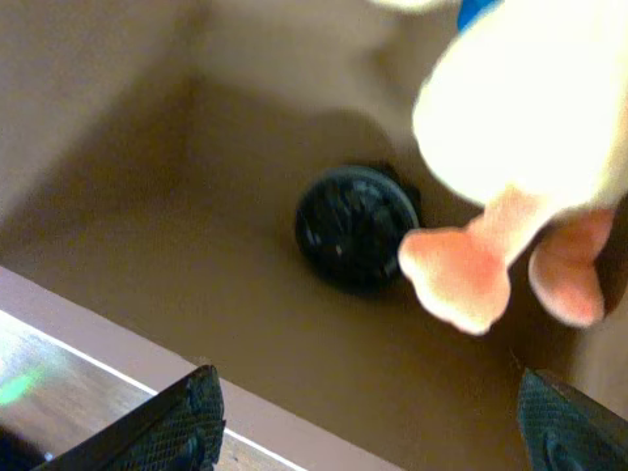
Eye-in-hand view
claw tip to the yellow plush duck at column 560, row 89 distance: 3.3 in
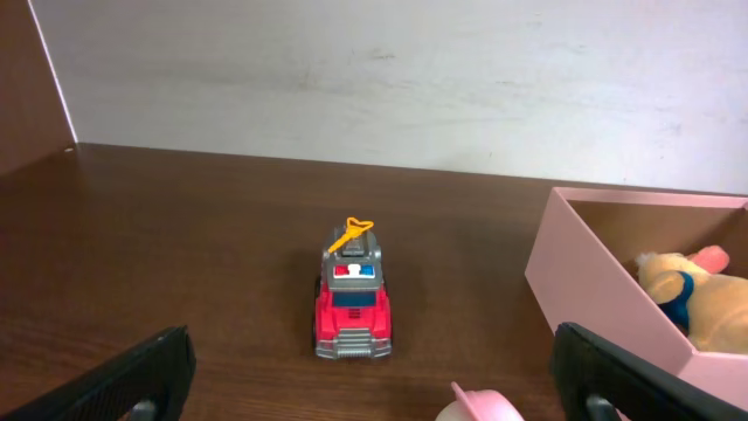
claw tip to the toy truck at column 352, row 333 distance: 7.5 in
